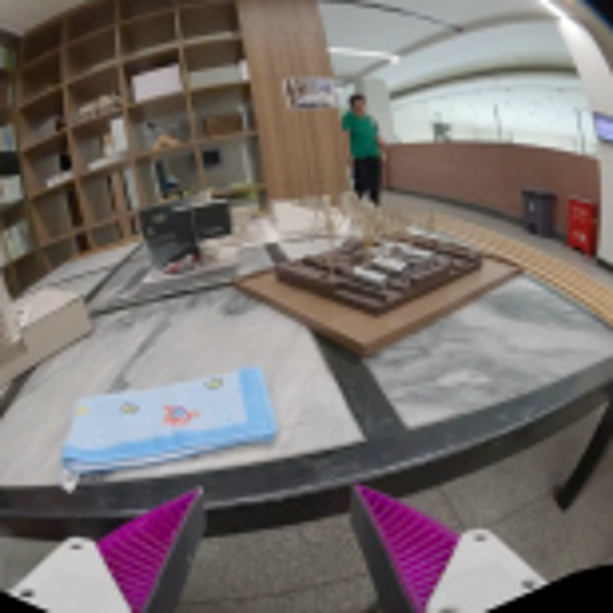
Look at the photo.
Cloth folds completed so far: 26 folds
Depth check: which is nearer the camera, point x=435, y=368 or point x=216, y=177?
point x=435, y=368
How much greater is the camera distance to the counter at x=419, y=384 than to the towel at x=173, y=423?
0.059m
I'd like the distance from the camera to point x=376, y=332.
0.519m
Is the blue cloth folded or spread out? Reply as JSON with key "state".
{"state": "folded"}
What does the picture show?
A gripper with magenta-lined fingers faces a marble-patterned table holding a light blue cloth and a brown architectural-looking model, with shelves and a person in a green shirt behind.
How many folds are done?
So far, 26 folds have been completed.
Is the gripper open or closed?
It is open.
